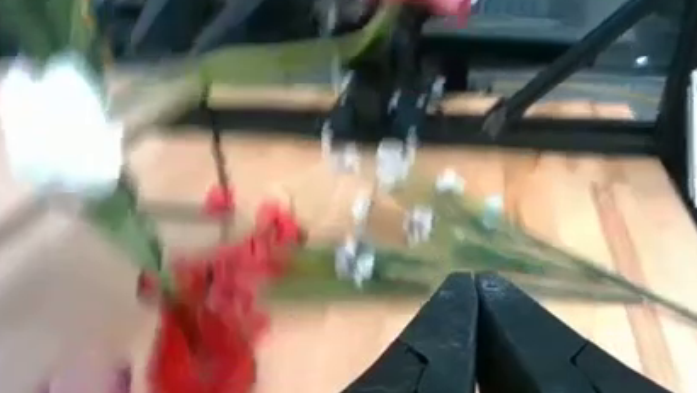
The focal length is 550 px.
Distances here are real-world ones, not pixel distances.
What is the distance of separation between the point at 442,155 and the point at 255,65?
0.376m

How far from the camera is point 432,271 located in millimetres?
466

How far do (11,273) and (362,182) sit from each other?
344 millimetres

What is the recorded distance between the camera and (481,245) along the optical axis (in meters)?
0.486

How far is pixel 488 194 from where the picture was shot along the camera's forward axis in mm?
583

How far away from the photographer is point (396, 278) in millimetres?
459

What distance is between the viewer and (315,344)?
0.419m

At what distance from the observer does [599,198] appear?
22.35 inches

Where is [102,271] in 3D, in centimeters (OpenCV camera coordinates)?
(-21.9, 6.7, 51.8)

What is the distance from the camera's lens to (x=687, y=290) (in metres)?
0.435

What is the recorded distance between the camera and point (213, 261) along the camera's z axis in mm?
442

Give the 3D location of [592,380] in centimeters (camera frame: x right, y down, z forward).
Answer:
(2.8, 2.1, 6.1)

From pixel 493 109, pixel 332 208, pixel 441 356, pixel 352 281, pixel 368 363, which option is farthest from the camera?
pixel 493 109

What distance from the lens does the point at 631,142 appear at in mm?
640

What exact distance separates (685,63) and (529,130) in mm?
188

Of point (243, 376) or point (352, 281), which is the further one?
point (352, 281)

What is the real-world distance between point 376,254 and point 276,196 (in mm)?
182

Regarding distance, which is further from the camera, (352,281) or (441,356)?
(352,281)

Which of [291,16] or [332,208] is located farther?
[332,208]

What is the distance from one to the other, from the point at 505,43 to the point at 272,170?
1.583ft

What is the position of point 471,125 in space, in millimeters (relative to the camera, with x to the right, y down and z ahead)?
(156, -90, 683)

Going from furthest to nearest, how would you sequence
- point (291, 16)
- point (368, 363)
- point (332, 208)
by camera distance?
point (332, 208) > point (368, 363) > point (291, 16)

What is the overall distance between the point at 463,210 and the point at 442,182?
0.052 metres
